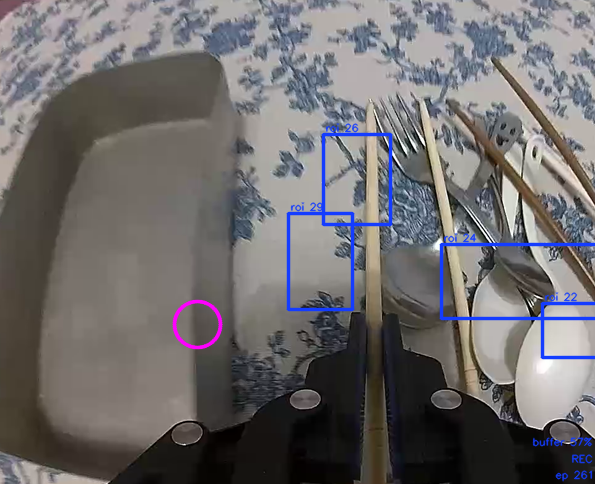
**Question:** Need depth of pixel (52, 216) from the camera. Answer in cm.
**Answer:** 20.1 centimetres

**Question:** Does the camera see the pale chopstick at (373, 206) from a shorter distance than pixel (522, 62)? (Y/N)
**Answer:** Y

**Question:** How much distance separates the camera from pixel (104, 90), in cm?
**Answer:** 20.8 centimetres

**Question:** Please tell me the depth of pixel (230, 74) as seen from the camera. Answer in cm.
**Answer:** 26.3 centimetres

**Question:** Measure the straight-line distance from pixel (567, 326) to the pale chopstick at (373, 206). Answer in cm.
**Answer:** 11.2 centimetres

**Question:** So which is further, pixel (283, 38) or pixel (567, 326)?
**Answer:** Pixel (283, 38)

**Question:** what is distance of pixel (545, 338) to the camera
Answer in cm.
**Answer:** 13.1 centimetres

